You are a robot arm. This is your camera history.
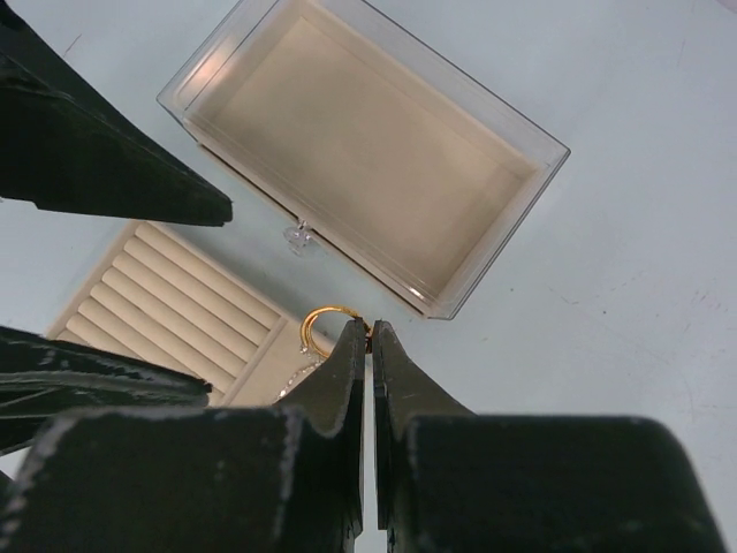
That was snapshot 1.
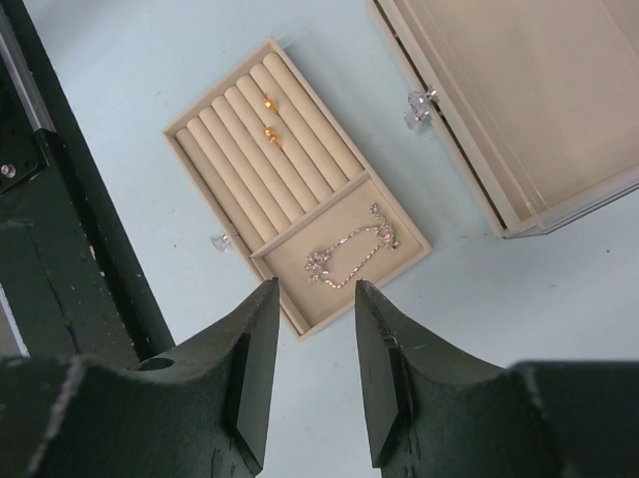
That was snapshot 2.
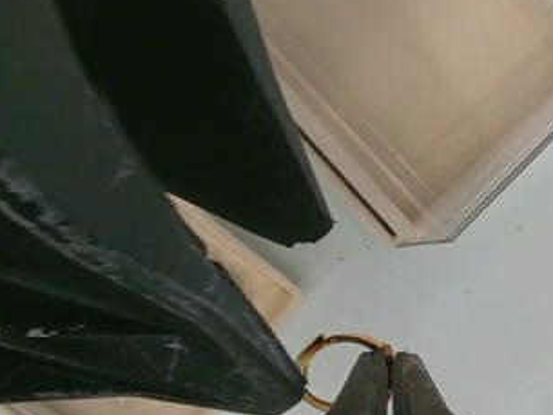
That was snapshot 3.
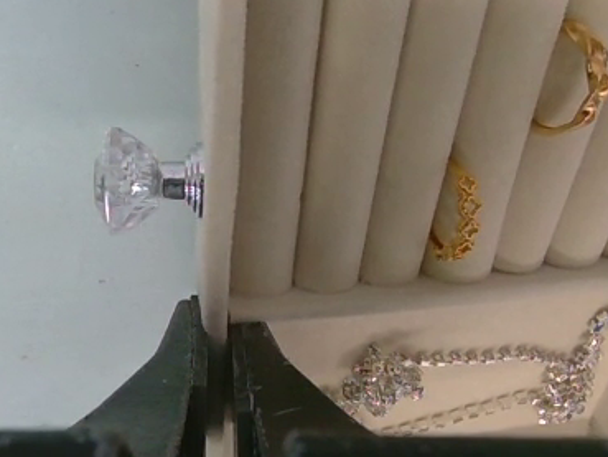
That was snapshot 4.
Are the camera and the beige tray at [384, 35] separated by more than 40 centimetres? no
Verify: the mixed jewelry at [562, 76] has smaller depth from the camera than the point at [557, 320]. yes
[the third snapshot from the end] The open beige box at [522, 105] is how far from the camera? 28.8 centimetres
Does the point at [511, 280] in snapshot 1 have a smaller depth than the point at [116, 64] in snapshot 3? no
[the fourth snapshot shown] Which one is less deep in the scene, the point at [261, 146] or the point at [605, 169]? the point at [261, 146]
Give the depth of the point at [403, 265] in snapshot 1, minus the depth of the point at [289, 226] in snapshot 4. 16.4 centimetres
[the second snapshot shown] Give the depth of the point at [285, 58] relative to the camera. 35.0 centimetres
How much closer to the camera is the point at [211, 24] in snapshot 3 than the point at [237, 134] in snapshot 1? 21.9 centimetres
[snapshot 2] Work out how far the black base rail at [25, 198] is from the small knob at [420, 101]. 41.6 centimetres
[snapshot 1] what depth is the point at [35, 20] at 39.7 centimetres
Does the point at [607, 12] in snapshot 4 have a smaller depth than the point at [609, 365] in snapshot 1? yes
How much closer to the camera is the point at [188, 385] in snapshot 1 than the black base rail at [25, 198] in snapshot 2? 30.6 centimetres
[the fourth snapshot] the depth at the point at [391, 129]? 17.6 centimetres
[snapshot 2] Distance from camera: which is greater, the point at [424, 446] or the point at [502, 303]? the point at [502, 303]
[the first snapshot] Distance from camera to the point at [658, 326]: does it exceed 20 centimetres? yes
